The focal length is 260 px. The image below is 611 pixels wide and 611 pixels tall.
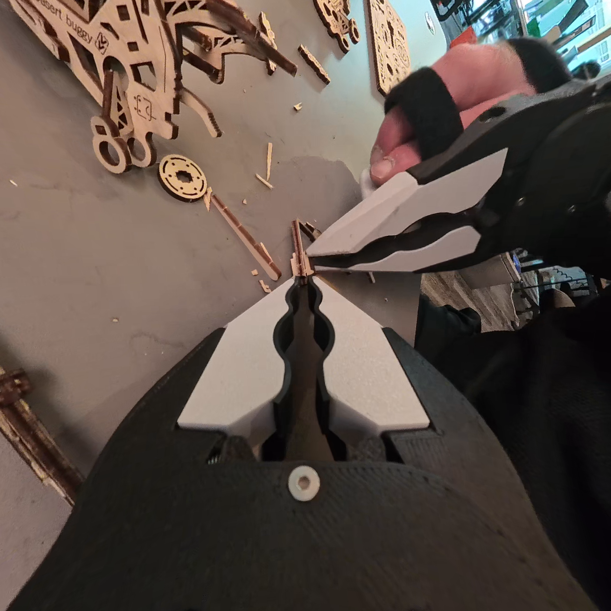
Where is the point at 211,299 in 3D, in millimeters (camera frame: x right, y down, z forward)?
(-45, -3, 123)

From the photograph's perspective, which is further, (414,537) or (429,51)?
(429,51)

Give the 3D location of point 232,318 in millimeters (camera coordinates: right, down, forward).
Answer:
(-36, 6, 128)

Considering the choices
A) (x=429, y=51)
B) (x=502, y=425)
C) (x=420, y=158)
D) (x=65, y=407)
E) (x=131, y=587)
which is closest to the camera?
(x=131, y=587)

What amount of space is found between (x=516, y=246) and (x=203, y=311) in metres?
0.189

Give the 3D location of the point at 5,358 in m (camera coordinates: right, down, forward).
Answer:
(-0.091, 0.016, 0.078)

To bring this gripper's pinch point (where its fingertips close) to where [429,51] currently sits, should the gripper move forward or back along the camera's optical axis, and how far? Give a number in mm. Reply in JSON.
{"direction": "forward", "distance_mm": 277}

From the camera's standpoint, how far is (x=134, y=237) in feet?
0.347

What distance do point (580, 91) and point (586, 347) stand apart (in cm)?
19.3

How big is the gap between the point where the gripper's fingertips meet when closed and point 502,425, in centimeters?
18.1

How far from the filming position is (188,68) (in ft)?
0.441

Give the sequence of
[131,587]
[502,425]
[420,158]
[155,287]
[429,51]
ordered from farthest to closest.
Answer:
[429,51]
[502,425]
[420,158]
[155,287]
[131,587]

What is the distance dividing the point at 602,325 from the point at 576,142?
0.172m

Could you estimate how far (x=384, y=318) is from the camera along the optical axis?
0.708 feet

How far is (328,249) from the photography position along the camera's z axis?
0.466ft

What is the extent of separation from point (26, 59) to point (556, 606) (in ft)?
0.649

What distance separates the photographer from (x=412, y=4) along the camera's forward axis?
0.411 m

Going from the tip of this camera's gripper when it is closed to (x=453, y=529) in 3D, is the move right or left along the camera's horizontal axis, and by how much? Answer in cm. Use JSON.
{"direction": "right", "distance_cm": 2.5}

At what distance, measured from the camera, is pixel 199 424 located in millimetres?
63

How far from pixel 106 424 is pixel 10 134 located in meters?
0.104

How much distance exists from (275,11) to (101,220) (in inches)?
8.23

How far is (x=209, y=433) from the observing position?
0.062 m

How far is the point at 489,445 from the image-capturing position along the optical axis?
0.194 ft

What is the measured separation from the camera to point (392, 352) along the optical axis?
0.276ft

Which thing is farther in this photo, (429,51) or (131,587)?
(429,51)

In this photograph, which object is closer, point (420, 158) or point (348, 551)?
point (348, 551)

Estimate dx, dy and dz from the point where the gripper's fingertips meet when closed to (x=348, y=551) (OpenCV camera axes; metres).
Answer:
(0.007, 0.055, -0.111)
